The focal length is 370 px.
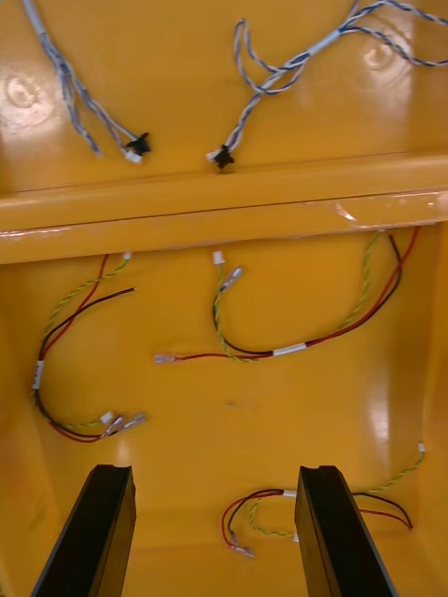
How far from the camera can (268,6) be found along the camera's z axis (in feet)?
0.66

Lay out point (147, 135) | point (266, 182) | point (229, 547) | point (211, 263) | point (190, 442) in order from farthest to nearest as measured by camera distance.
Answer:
point (229, 547) → point (190, 442) → point (211, 263) → point (147, 135) → point (266, 182)

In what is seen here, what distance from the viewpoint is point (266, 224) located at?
0.573 feet

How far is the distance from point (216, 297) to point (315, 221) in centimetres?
9.7

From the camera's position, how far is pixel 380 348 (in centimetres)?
26.4

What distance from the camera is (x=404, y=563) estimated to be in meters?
0.30

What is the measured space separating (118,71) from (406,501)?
0.38 m

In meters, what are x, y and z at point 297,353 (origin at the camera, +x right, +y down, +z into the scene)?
(0.058, 0.039, 0.264)

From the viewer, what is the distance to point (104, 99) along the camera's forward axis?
0.21m

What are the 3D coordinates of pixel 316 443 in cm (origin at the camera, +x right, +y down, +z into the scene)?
(7.9, 11.4, 28.7)

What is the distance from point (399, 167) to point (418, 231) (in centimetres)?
8.6

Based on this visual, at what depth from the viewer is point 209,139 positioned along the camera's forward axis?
222 millimetres

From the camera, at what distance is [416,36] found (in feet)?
0.67

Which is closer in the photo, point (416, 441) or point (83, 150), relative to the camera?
point (83, 150)

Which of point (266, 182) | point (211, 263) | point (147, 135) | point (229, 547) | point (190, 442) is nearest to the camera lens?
point (266, 182)

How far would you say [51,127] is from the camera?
22.0 centimetres

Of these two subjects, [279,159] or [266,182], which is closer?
[266,182]

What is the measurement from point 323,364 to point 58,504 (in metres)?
0.25

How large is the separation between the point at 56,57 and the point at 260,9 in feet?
0.38

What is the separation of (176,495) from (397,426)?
185mm

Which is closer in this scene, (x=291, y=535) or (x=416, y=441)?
(x=416, y=441)

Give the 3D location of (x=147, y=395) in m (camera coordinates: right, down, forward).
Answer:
(-0.051, 0.073, 0.274)

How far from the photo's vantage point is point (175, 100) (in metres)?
0.21
